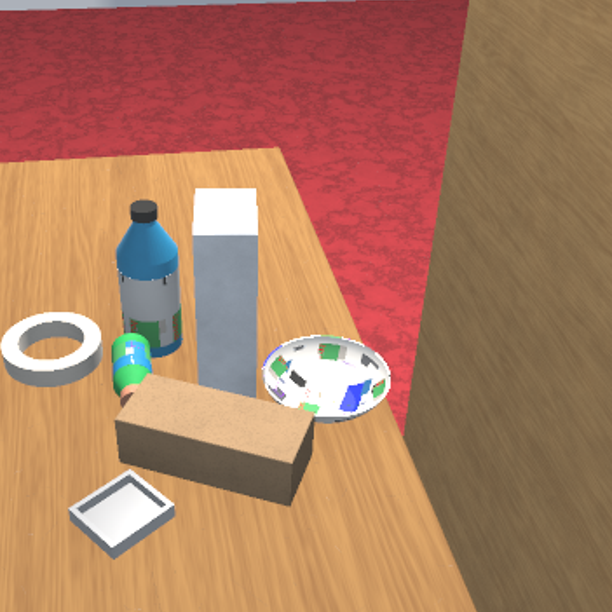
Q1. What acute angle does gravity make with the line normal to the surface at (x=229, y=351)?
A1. 90°.

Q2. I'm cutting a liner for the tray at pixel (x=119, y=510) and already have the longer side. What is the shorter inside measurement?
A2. 56 millimeters.

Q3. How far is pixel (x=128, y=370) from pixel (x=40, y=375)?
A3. 108 millimeters.

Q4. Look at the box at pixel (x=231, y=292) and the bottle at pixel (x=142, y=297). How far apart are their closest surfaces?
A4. 27 millimeters.

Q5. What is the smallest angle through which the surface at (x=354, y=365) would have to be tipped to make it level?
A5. 47°.

